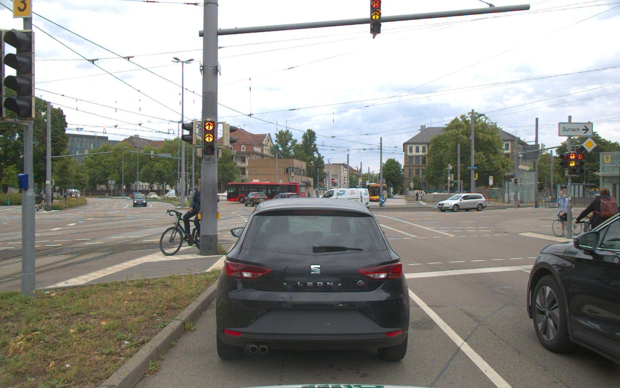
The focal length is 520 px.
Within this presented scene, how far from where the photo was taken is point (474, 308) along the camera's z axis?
714 cm

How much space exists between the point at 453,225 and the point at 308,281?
78.7 feet

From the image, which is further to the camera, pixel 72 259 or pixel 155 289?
pixel 72 259

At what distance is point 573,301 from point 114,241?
15779 millimetres

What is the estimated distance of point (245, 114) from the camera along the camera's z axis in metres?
27.2

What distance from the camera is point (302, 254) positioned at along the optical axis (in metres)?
4.21

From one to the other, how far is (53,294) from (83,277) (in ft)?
6.87

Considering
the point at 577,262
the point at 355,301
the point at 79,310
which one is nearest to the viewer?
the point at 355,301

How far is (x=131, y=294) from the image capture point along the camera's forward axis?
7382 mm

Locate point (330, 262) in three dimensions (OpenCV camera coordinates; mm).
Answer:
(127, 548, 4205)

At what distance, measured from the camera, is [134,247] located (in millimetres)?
15459

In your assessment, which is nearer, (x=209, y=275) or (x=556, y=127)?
(x=209, y=275)

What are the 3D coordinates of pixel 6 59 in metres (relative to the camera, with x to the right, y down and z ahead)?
(-3.90, -1.58, 6.61)

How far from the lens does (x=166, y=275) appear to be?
9764mm

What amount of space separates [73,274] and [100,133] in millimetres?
27552

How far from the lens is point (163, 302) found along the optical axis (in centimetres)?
673

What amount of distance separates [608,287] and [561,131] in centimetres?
1747

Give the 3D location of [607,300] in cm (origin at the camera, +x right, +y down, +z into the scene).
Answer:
(242, 87, 432)

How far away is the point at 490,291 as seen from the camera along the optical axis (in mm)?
8482

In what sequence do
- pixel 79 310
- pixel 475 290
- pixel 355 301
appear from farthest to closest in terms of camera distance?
pixel 475 290
pixel 79 310
pixel 355 301

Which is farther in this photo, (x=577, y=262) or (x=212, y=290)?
(x=212, y=290)

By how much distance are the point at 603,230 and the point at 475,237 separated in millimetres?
15973

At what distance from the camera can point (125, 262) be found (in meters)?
11.8
